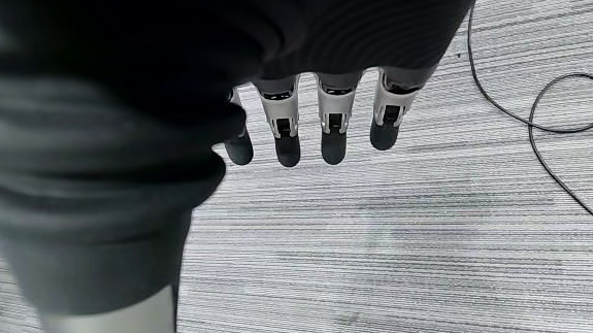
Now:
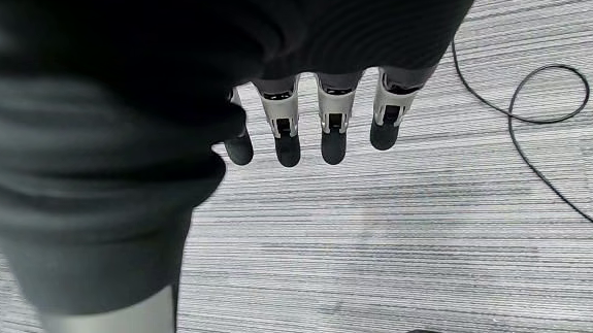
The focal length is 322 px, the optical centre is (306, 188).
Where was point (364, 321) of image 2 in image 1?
[381, 332]
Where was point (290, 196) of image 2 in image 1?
[306, 205]
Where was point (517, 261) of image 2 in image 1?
[540, 274]
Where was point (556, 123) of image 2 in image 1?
[578, 132]
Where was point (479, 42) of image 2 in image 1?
[497, 51]
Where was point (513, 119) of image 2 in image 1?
[533, 128]
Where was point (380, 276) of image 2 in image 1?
[397, 287]
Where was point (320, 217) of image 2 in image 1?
[336, 226]
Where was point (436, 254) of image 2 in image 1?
[456, 265]
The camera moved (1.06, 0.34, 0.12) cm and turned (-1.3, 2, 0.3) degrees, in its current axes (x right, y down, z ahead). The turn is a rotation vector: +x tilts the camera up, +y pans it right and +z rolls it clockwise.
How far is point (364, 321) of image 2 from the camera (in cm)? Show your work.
Same point in image 1: (381, 332)
Lens distortion: small
With the camera's turn undone = (381, 332) rotated by (1.3, -2, -0.3) degrees = (369, 322)
Parallax in x = 369 - 364 = 5 px, too small to triangulate
Depth by eye: about 60.4 cm
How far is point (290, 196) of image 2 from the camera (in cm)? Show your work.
Same point in image 1: (306, 205)
Lens distortion: small
With the camera's turn undone = (306, 205) rotated by (1.3, -2, -0.3) degrees = (295, 198)
Parallax in x = 295 - 290 = 5 px, too small to triangulate
Depth by eye: about 72.4 cm
